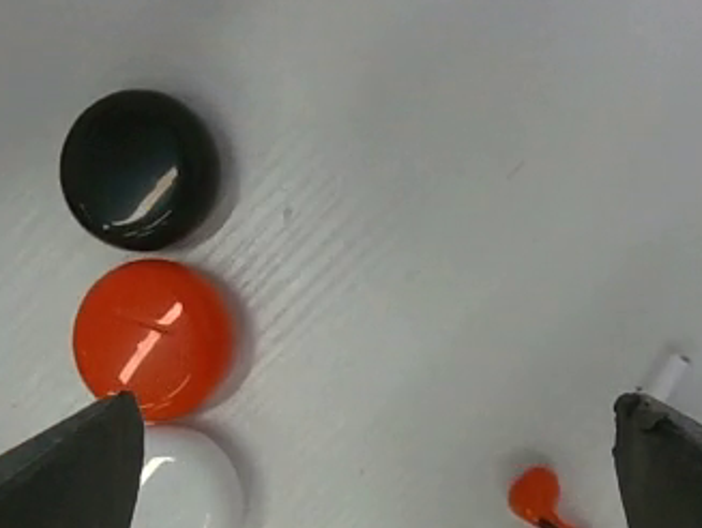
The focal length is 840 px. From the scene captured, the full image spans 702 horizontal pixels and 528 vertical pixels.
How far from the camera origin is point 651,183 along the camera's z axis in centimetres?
24.5

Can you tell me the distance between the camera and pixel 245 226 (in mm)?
264

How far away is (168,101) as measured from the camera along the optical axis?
0.25 m

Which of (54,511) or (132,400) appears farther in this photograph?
(132,400)

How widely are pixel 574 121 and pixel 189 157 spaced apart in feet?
0.37

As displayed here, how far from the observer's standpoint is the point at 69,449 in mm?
115

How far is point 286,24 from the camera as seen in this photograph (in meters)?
0.27

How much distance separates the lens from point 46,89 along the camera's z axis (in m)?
0.28

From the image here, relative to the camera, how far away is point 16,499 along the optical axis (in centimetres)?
9.8

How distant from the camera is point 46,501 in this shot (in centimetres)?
10.7

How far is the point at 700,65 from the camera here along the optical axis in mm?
245

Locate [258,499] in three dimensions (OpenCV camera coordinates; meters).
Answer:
(-0.029, 0.073, 0.258)

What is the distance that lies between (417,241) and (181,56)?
0.10m

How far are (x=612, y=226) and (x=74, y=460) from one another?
0.18 m

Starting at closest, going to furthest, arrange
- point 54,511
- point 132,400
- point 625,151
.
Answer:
point 54,511 < point 132,400 < point 625,151

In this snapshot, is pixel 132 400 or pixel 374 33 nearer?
pixel 132 400

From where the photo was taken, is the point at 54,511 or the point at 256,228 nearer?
the point at 54,511

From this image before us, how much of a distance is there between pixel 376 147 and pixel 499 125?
37 mm

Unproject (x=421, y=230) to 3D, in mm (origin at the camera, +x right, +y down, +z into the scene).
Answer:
(22, -10, 255)

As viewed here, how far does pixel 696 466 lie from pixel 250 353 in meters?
0.17

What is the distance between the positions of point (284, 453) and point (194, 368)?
1.58 inches

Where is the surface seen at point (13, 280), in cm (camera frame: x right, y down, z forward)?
(-10.9, 0.6, 27.5)

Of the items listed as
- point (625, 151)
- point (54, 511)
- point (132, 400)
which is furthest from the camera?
point (625, 151)
